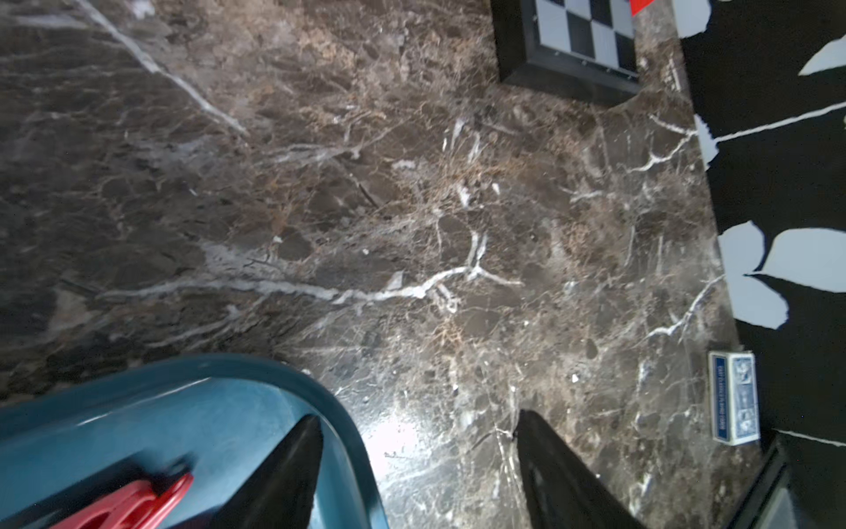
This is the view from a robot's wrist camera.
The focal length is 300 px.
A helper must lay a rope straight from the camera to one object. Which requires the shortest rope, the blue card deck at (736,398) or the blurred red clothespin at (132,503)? the blurred red clothespin
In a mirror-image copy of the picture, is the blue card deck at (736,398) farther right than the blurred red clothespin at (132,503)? no
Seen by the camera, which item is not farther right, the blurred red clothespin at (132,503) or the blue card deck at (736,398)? the blurred red clothespin
